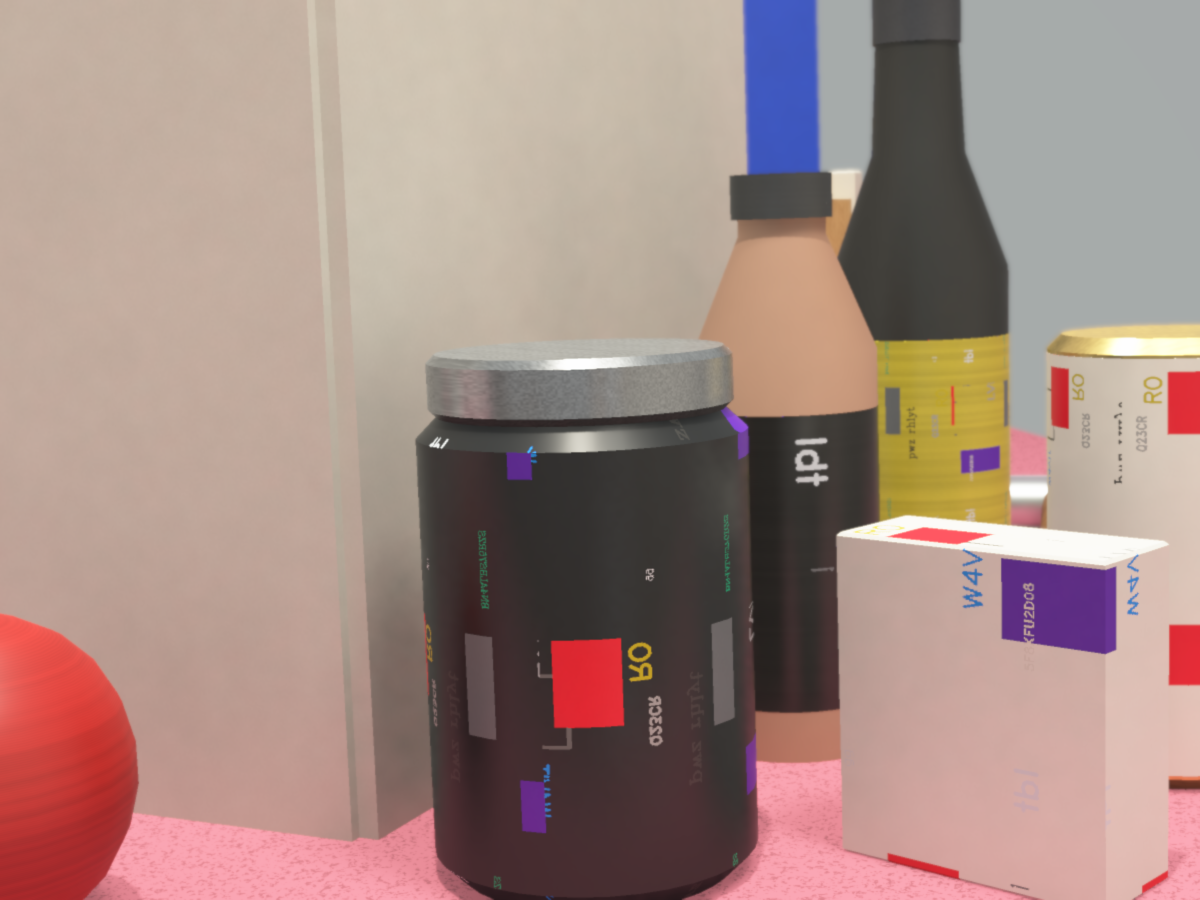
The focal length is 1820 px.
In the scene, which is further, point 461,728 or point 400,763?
point 400,763

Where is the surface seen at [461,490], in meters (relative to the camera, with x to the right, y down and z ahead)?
(-0.031, 0.009, 0.411)

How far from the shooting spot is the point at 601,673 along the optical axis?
1.330ft

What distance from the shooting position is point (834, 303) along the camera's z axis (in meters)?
0.52

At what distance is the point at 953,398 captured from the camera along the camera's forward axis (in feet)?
1.98

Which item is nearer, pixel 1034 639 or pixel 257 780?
pixel 1034 639

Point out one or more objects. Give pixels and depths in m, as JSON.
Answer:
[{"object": "box", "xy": [1006, 705], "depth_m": 0.416}]

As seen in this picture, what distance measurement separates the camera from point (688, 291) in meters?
0.66

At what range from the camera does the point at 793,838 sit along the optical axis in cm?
46.4

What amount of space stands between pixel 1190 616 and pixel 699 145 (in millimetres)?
268

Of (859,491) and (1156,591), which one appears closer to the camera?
(1156,591)

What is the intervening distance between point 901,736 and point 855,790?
0.069 feet

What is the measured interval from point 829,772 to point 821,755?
0.035ft

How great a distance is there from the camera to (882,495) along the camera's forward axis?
614 mm

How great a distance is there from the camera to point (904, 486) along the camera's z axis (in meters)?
0.61

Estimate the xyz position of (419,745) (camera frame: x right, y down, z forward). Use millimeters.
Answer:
(-49, 80, 492)

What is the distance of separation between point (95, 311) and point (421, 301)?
0.09 m

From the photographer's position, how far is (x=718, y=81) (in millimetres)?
680
